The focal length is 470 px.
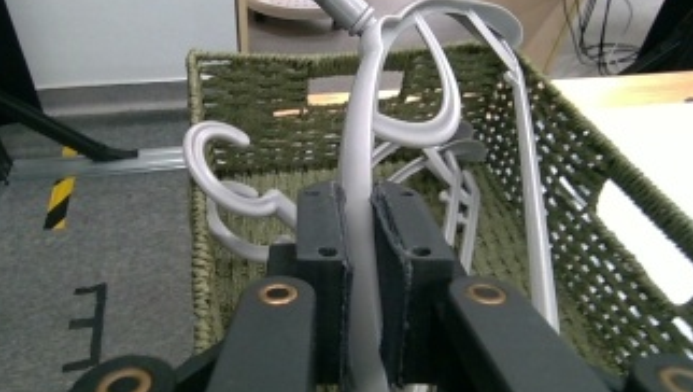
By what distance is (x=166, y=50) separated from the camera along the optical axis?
136.1 centimetres

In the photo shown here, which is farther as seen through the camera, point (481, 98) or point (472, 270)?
point (481, 98)

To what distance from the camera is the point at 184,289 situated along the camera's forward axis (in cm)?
104.1

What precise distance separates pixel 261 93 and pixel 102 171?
1.099m

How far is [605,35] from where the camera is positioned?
1.950 m

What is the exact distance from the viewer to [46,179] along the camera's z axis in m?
1.216

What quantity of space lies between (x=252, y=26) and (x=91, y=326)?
4.543ft

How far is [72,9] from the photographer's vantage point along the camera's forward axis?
1.193 metres

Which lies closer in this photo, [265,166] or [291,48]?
[265,166]

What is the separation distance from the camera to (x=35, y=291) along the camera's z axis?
984 mm

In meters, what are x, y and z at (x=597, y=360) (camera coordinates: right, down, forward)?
(0.163, 0.107, 0.317)

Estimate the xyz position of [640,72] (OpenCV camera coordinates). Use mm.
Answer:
(962, -408, 1607)

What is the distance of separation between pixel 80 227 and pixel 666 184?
46.27 inches

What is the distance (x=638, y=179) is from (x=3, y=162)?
1.404 metres

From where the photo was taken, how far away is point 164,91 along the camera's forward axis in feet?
4.729

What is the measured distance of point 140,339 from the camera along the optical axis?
0.948m

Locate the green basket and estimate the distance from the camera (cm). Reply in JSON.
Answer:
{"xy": [595, 259], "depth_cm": 32.5}

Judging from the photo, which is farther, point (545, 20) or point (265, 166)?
point (545, 20)

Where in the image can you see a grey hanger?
[366, 138]
